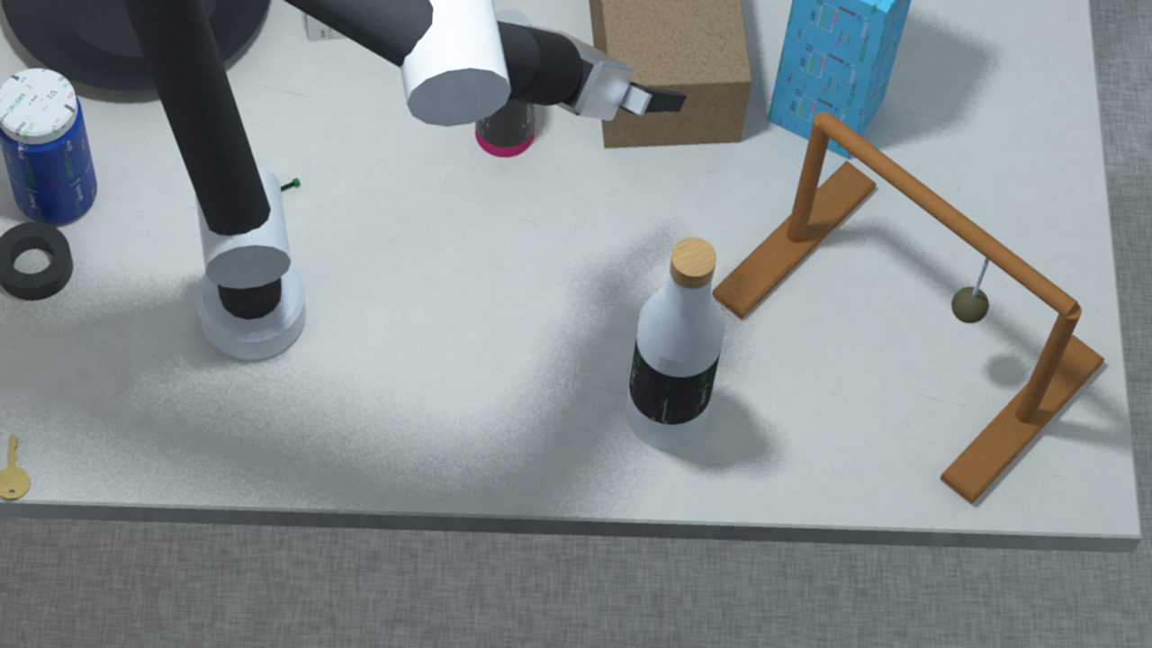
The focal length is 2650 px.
the key located at x=13, y=476 depth estimate (meters):
1.9
the point at x=482, y=529 depth estimate (meters):
1.9
the jar located at x=46, y=147 depth estimate (meters):
1.9
